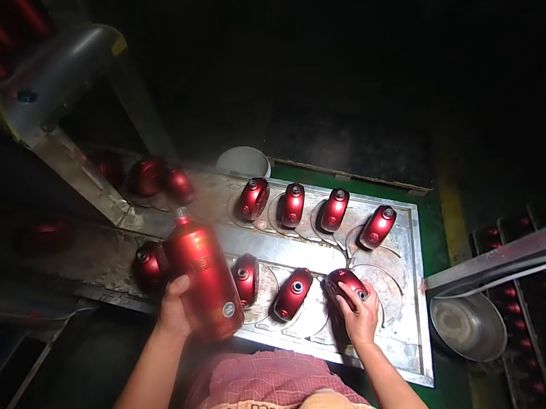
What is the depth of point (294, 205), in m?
0.776
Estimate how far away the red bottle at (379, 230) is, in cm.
77.4
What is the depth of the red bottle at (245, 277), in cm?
67.9
